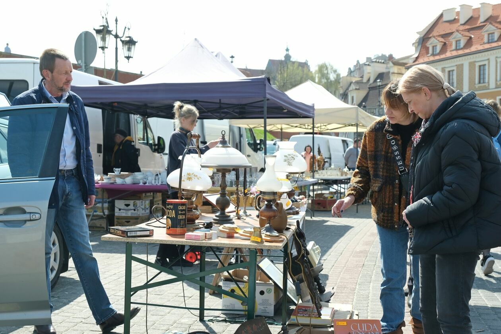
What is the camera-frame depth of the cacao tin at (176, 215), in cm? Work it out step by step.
Edge pixels: (177, 199), (175, 235)
Physical span across the line of sight: about 24.7 cm
Apparent span = sqrt((177 - 175)^2 + (235 - 199)^2) = 36 px
Focal length: about 510 px
Depth = focal length * physical span / apparent span = 510 * 24.7 / 36 = 349.9 cm
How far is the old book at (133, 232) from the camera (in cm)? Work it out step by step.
Edge pixels: (108, 231), (153, 231)
Physical span across the line of sight: about 29.8 cm
Apparent span = 153 - 108 = 45 px
Depth = focal length * physical span / apparent span = 510 * 29.8 / 45 = 337.7 cm
